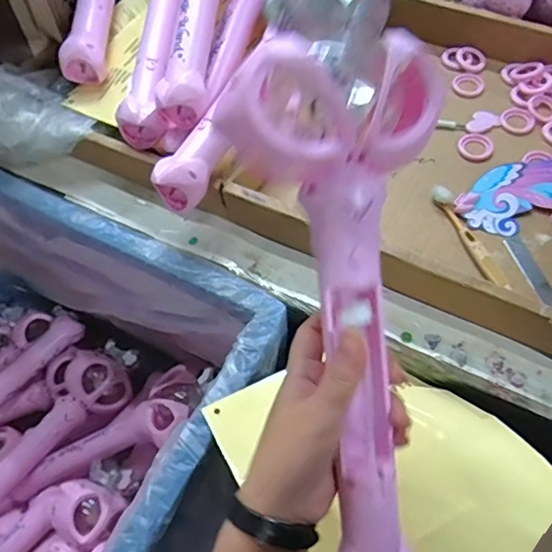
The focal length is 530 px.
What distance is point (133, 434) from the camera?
706 millimetres

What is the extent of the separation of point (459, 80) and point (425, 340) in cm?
35.6

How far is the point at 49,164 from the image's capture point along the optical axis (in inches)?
25.24

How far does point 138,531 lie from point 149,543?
0.01 m

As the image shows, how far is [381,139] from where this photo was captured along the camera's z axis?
288 mm

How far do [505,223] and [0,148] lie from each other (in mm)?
531

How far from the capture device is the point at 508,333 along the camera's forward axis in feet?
1.54

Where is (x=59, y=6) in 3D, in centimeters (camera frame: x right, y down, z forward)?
(-24.7, -30.9, 65.1)

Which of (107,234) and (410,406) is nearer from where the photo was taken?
(410,406)

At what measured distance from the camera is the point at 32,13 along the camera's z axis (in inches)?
24.71

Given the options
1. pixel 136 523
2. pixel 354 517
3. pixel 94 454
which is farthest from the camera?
pixel 94 454

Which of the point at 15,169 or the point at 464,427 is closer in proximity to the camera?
the point at 464,427

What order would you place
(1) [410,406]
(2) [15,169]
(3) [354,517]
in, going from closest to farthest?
1. (3) [354,517]
2. (1) [410,406]
3. (2) [15,169]

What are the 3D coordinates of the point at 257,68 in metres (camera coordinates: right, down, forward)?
(-0.008, -0.102, 0.272)

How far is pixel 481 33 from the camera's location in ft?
2.23

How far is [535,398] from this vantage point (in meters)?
0.44

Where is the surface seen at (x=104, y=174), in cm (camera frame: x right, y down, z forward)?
(-19.1, -11.3, 62.5)

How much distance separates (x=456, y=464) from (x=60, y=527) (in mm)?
512

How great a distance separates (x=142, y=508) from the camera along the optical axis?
406 mm

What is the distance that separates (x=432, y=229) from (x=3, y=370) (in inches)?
26.59

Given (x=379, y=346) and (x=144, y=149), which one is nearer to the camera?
(x=379, y=346)

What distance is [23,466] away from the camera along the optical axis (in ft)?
2.44

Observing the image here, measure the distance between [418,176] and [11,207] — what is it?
44.6 centimetres
